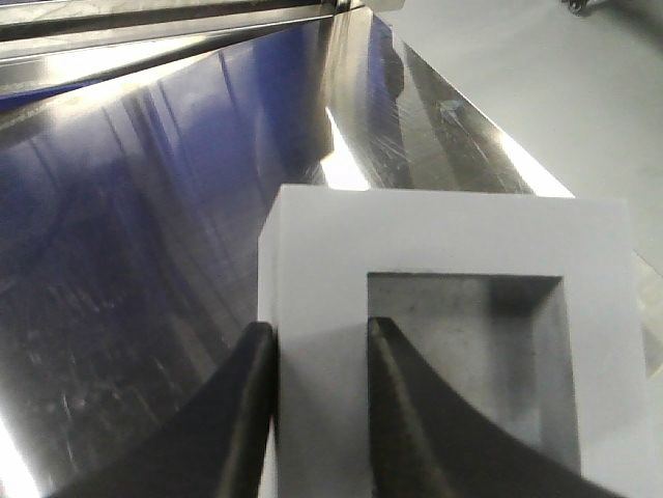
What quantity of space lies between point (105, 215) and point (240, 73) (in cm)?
23.7

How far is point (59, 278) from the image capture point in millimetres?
408

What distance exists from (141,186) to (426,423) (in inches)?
17.34

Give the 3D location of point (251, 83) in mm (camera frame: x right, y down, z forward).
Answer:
(-77, -162, 581)

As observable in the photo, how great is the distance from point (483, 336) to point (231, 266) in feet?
1.07

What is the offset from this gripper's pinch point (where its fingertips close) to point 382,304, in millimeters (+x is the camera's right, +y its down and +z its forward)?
(16, -10, 13)

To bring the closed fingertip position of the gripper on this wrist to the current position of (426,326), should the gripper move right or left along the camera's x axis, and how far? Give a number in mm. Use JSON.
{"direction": "right", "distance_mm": 28}

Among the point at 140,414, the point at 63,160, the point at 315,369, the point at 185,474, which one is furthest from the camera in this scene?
the point at 63,160

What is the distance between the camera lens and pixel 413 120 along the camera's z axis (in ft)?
1.91

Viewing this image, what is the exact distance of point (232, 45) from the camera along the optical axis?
619 mm

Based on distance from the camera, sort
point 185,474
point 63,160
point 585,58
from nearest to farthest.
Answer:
point 185,474, point 63,160, point 585,58

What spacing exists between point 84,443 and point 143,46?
1.342 ft

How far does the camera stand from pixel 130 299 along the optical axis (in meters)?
0.41

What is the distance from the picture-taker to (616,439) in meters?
0.12

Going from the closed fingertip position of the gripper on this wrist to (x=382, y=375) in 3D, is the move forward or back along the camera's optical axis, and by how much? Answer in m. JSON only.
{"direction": "back", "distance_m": 0.018}

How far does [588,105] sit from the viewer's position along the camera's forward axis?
193.7cm

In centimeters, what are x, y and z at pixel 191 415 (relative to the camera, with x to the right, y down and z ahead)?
(-1.9, 2.9, 7.8)

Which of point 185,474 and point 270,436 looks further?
point 270,436

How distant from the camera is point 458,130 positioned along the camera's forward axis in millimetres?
584

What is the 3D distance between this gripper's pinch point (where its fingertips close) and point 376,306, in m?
0.02

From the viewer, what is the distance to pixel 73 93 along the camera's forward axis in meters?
0.53

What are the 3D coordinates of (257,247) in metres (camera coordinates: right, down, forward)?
(-0.055, 0.018, 0.453)

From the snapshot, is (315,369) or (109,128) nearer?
(315,369)

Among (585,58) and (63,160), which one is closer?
(63,160)

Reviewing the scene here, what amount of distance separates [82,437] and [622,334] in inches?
13.32

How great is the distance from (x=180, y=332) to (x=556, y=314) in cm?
32.0

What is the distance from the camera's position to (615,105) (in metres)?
1.96
